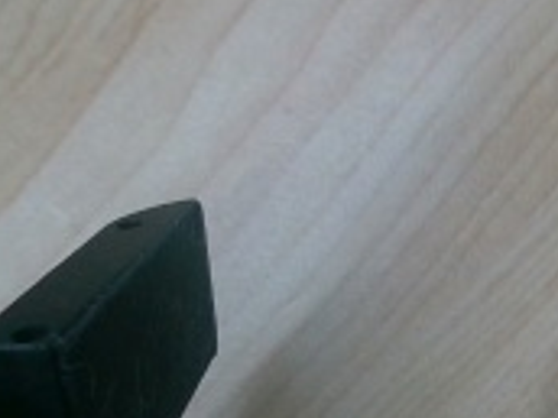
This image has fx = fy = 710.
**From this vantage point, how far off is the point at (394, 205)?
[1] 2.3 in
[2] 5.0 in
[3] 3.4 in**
2

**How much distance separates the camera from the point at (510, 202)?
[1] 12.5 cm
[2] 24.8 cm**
1

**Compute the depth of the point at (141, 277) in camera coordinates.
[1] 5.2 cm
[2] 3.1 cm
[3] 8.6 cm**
3

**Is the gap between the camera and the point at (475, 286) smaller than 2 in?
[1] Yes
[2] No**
2

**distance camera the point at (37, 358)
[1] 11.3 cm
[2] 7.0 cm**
2

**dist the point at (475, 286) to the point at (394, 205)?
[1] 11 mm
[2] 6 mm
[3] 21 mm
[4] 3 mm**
3

